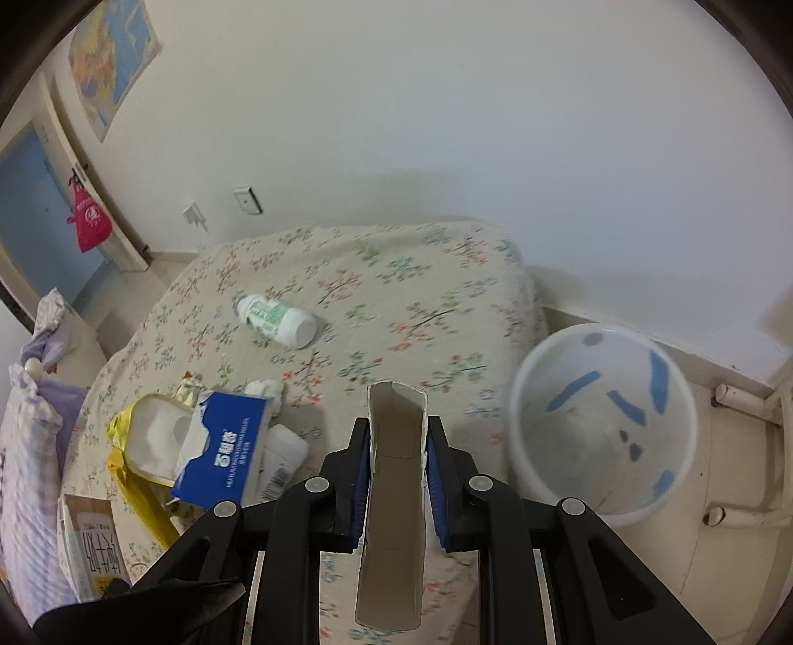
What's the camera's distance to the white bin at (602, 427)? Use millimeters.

Looks like 318 mm.

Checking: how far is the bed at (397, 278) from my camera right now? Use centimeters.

31.8 cm or so.

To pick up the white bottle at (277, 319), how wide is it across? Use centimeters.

Best guess: 4.1 cm.

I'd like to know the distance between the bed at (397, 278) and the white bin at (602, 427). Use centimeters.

It comes to 31.6 cm.

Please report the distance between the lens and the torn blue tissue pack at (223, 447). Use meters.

0.174 m from the camera.

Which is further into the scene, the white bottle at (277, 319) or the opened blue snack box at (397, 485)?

The white bottle lies farther out.

